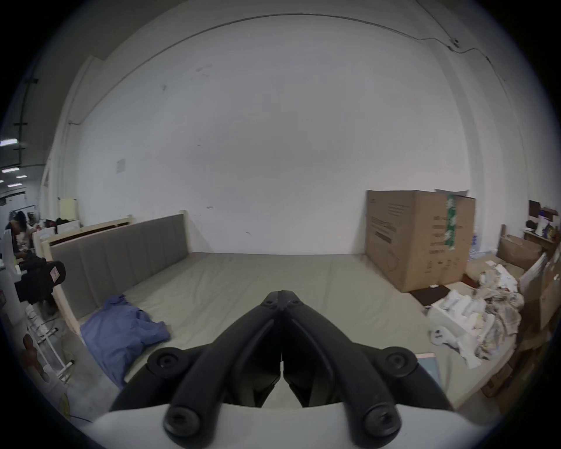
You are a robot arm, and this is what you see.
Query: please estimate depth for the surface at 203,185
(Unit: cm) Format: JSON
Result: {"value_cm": 126.8}
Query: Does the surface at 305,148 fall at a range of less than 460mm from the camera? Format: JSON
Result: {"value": false}
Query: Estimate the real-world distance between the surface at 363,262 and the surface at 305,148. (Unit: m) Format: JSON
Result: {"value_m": 0.921}
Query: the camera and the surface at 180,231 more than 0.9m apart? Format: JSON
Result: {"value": true}
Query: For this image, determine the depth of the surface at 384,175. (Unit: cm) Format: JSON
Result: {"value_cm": 109.8}
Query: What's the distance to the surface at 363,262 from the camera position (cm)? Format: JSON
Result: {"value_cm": 103.4}
